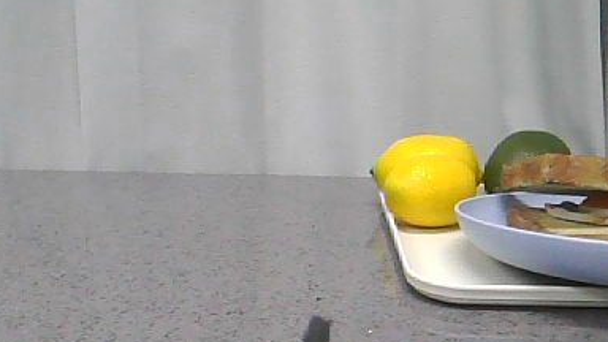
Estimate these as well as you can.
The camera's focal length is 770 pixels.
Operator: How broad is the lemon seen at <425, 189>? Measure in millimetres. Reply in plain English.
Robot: The real-world width of the lemon seen at <425, 189> is close to 69 mm.
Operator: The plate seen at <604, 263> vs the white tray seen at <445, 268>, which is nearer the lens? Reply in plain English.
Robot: Measured from the camera, the closer of the plate seen at <604, 263> and the white tray seen at <445, 268> is the plate.
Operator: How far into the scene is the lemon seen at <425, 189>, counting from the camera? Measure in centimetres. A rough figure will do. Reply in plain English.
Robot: From where the picture was taken, the lemon seen at <425, 189> is about 58 cm away.
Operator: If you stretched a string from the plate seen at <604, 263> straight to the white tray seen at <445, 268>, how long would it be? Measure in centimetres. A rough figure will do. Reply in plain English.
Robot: The plate seen at <604, 263> and the white tray seen at <445, 268> are 12 cm apart.
